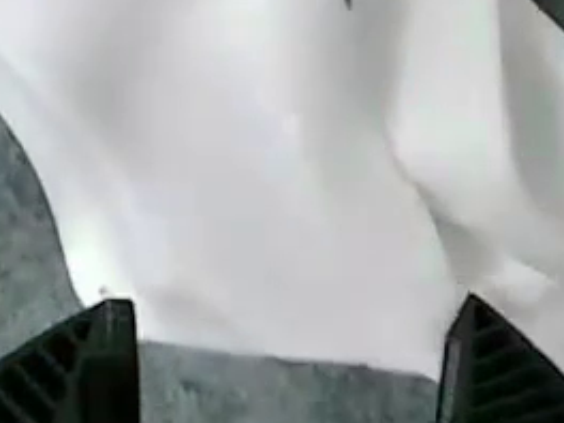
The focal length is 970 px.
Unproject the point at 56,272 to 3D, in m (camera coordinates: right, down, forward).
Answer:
(-0.036, 0.010, 0.155)

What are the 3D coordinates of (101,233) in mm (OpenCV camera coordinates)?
(-27, 3, 143)

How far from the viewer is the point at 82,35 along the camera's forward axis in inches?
5.26

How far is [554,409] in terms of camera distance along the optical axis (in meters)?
0.11

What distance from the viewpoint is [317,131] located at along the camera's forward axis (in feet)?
0.44

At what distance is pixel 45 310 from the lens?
156mm

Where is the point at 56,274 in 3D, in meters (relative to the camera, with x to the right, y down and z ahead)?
(-0.036, 0.010, 0.155)

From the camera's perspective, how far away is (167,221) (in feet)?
0.46

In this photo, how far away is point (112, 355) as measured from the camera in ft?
0.39

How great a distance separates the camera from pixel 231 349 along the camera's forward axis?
15.1cm

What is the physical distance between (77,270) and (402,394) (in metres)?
0.06

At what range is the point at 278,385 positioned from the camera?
0.522 feet

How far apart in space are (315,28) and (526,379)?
5.2cm

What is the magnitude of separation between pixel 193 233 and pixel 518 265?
4.7 centimetres

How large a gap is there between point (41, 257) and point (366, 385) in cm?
5.6

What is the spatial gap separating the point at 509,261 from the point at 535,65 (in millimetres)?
29

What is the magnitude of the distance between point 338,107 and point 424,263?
2.6 cm

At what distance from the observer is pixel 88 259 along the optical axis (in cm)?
14.6
